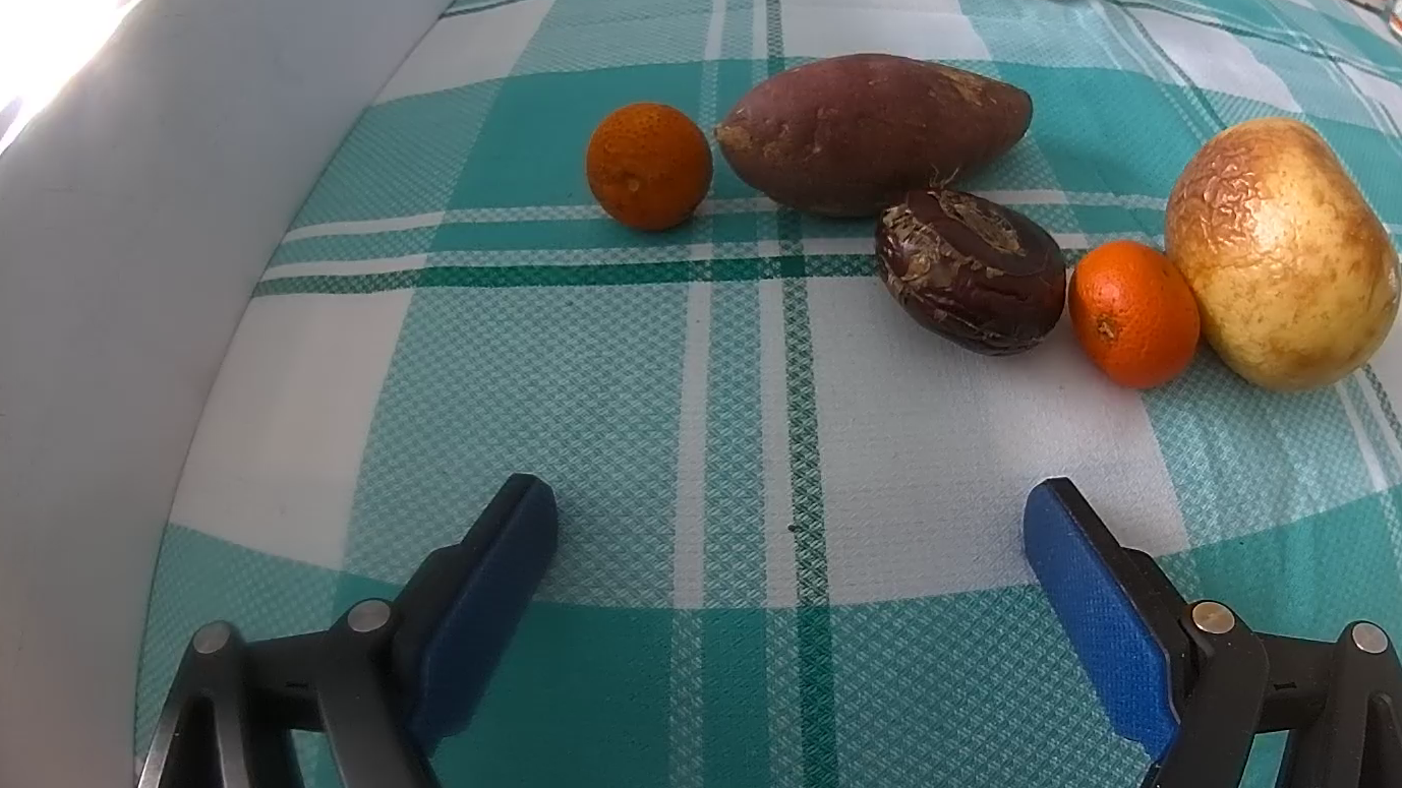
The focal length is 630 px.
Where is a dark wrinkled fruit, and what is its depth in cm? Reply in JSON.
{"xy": [966, 262], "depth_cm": 12.2}
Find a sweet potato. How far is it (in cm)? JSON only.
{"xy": [841, 134], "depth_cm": 13.7}
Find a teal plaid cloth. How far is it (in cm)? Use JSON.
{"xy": [791, 708], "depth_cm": 9.3}
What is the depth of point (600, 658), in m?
0.097
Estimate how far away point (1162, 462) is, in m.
0.118
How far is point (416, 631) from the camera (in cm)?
6.3
